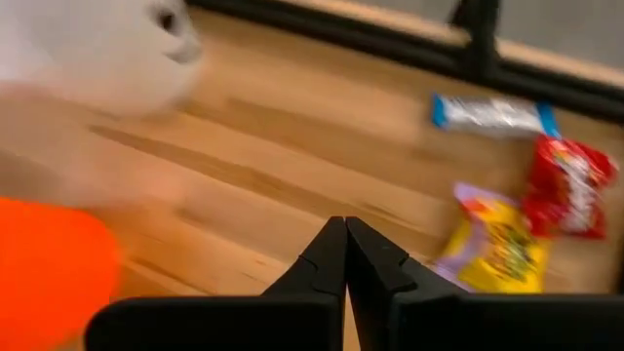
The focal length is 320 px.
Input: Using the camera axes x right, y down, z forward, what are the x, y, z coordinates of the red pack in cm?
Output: (17.6, -0.3, 21.7)
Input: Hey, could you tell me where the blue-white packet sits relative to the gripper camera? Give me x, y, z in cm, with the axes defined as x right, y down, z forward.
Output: (12.9, -4.2, 23.0)
